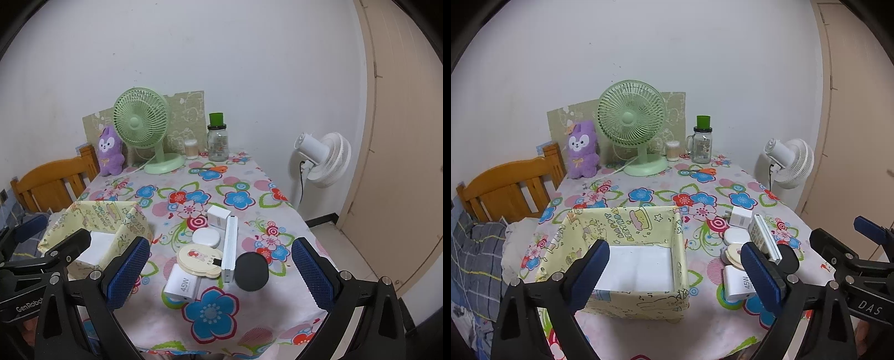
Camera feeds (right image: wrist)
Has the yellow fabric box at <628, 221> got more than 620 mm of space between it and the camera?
No
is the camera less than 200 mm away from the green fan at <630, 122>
No
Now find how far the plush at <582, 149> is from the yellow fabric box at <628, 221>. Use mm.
Approx. 428 mm
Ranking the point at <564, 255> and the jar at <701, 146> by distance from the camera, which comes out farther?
The jar at <701, 146>
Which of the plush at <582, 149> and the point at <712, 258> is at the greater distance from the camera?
The plush at <582, 149>
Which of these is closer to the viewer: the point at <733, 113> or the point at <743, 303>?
The point at <743, 303>
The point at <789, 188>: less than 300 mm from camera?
No
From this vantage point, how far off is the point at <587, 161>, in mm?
Approx. 565 mm
